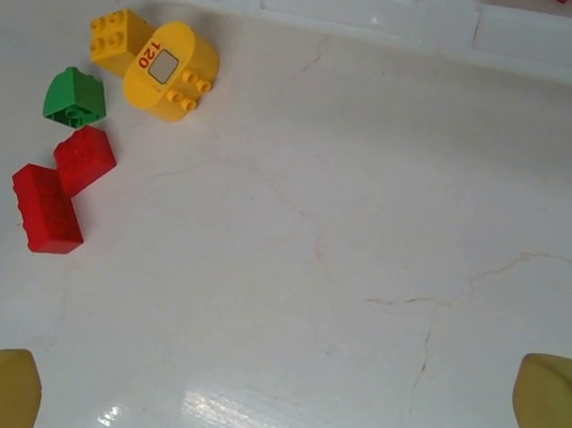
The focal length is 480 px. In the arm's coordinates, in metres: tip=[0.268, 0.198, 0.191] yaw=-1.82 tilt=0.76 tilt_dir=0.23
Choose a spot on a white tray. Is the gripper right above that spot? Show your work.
White tray: at (475, 4)
Going straight down, the gripper lands at: (409, 326)
Gap right in the picture ≈ 0.044 m
Gap up in the picture ≈ 0.146 m
Picture right, in the arm's axes = (cos(yaw), sin(yaw)) = (cos(-1.82), sin(-1.82)) = (-0.247, -0.969)
Picture up, in the arm's axes = (-sin(yaw), cos(yaw)) = (0.969, -0.247)
Move = gap right × picture right + gap up × picture up = 0.044 × (-0.247, -0.969) + 0.146 × (0.969, -0.247) = (0.131, -0.079) m
Target = tip + move = (0.268, 0.198) + (0.131, -0.079) = (0.399, 0.119) m
Length of the move = √(0.131² + (-0.079)²) = 0.153 m
Lined up (within 0.02 m)? 0.153 ≥ 0.02, so no
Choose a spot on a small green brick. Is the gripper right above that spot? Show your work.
Small green brick: at (74, 102)
Going straight down, the gripper lands at: (409, 326)
Gap right in the picture ≈ -0.215 m
Gap up in the picture ≈ 0.148 m
Picture right, in the arm's axes = (cos(yaw), sin(yaw)) = (cos(-1.82), sin(-1.82)) = (-0.247, -0.969)
Picture up, in the arm's axes = (-sin(yaw), cos(yaw)) = (0.969, -0.247)
Move = gap right × picture right + gap up × picture up = -0.215 × (-0.247, -0.969) + 0.148 × (0.969, -0.247) = (0.197, 0.172) m
Target = tip + move = (0.268, 0.198) + (0.197, 0.172) = (0.465, 0.370) m
Length of the move = √(0.197² + 0.172²) = 0.262 m
Lined up (within 0.02 m)? 0.262 ≥ 0.02, so no
